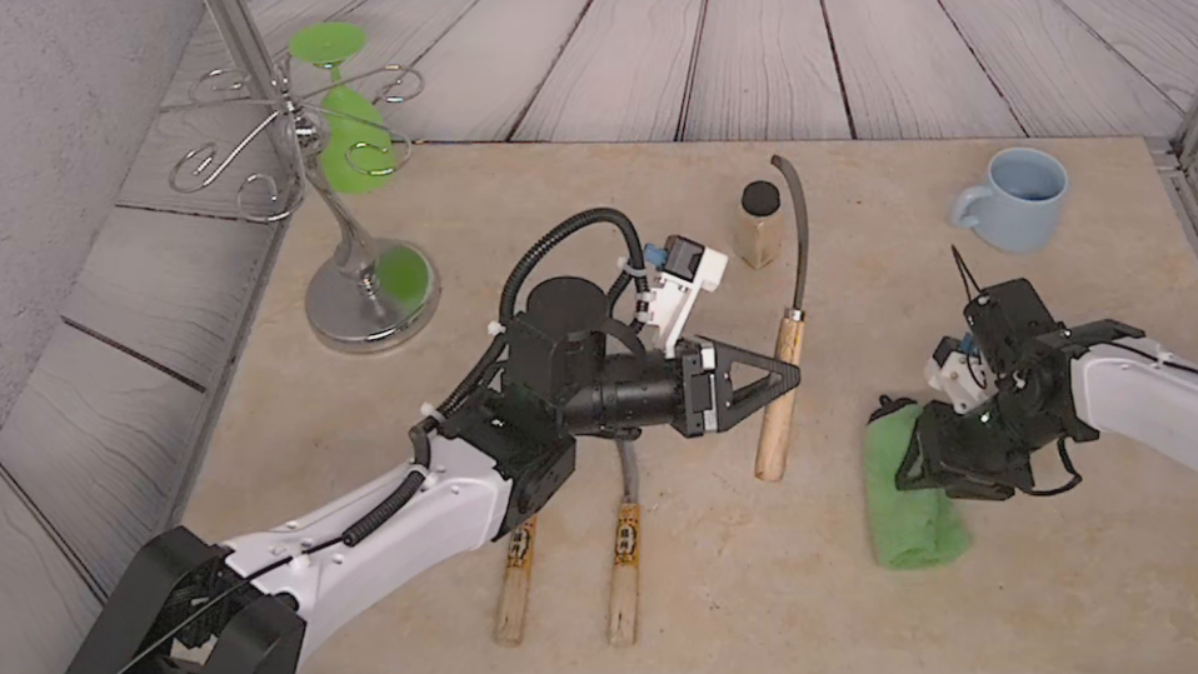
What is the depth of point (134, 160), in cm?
92.8
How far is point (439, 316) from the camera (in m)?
1.076
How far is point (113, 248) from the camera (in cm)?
88.4
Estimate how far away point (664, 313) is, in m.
0.720
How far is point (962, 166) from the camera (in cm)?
123.1
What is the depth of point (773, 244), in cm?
111.3
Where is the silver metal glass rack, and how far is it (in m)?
(365, 294), 1.070 m
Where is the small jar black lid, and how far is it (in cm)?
(757, 209), 105.1 cm
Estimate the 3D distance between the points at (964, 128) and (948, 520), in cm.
56.6
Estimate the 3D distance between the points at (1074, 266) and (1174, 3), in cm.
33.3
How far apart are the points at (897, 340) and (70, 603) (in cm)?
83.3
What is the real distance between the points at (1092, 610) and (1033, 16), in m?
0.662
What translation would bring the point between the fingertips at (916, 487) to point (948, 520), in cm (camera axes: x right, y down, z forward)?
2.5, 2.6, -2.1
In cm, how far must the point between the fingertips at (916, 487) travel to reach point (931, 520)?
5.6
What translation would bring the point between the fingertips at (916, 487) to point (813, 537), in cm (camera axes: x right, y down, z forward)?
-9.8, 4.7, -0.1
